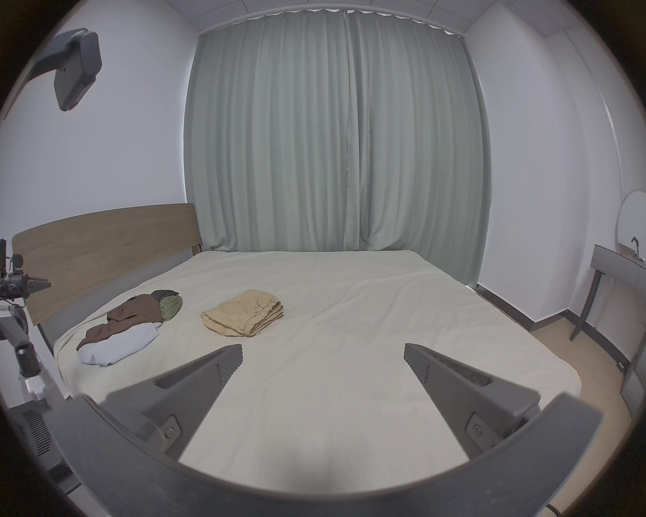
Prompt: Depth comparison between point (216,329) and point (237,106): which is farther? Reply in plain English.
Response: Point (237,106) is further.

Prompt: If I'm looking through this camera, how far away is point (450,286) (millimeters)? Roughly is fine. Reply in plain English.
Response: I'd say 768 millimeters.

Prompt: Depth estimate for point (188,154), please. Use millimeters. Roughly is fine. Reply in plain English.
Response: 1187 millimeters, roughly.

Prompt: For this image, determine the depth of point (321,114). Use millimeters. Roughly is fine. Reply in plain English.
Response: Looks like 1142 millimeters.

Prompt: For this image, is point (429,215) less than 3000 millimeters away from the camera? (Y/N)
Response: Y.

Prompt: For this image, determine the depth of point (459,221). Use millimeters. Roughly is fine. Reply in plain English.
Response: Close to 1290 millimeters.

